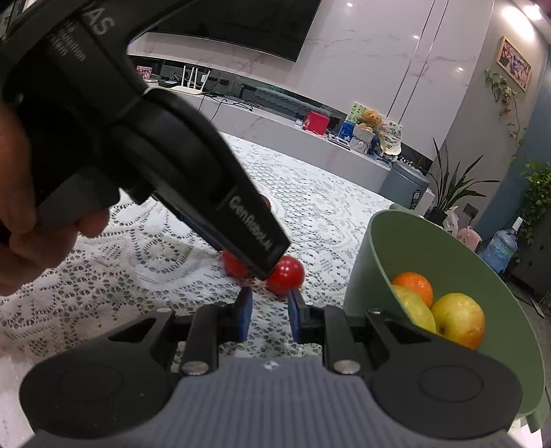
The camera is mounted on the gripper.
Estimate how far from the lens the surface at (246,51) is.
142.8 cm.

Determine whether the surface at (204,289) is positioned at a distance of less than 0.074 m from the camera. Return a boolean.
False

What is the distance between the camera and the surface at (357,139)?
156.1 cm.

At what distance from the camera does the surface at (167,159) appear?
5.9 cm.

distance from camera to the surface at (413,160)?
167.3 cm.

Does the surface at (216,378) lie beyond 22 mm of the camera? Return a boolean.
True

